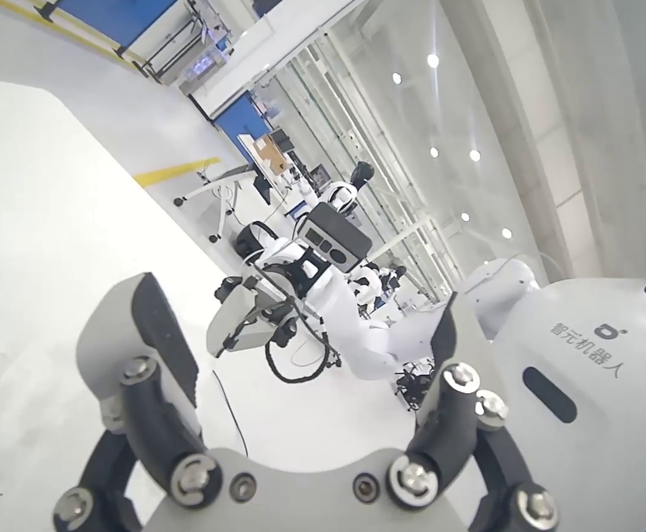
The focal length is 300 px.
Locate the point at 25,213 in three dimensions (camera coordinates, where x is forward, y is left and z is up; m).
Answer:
(0.352, 0.392, 0.071)

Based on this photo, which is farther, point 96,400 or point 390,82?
point 390,82

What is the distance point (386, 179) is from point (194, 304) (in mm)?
5857

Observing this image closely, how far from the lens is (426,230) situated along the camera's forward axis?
600.5 cm

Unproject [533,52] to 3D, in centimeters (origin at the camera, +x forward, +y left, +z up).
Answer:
(321.1, -228.4, 233.4)

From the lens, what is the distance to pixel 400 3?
13.643ft

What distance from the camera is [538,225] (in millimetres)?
4660

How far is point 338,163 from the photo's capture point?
607.8 cm

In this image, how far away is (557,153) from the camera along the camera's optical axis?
12.210ft

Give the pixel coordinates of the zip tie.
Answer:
(227, 404)

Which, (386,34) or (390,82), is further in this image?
(390,82)

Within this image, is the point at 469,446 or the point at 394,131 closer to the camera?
the point at 469,446

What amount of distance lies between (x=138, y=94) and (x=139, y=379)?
14.160 ft

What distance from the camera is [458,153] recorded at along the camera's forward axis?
505.0 cm

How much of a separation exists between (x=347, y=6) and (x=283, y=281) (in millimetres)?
5129

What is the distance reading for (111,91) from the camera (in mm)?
2636

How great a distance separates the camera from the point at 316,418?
7.255 ft

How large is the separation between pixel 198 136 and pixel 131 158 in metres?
2.67
